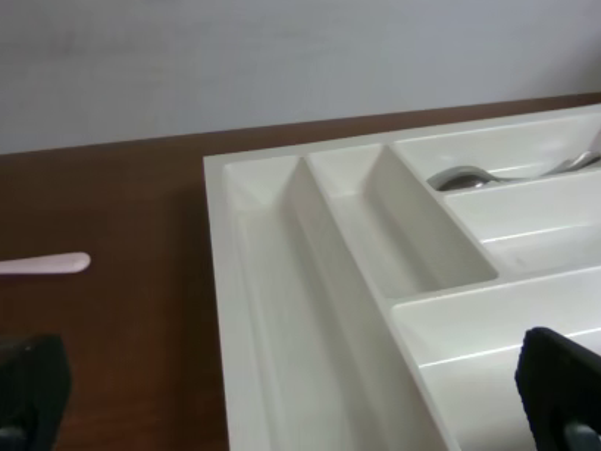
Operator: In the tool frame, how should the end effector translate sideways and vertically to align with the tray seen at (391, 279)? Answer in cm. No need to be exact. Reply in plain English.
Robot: To center the tray seen at (391, 279) on the tool axis, the gripper moves 7 centimetres to the right and 15 centimetres down.
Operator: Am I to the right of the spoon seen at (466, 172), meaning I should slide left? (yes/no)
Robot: No.
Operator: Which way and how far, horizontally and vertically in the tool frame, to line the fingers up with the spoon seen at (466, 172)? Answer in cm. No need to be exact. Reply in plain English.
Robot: Go 17 centimetres to the right and 12 centimetres down.
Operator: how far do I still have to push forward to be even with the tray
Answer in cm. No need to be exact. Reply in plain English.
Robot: 22 centimetres more.
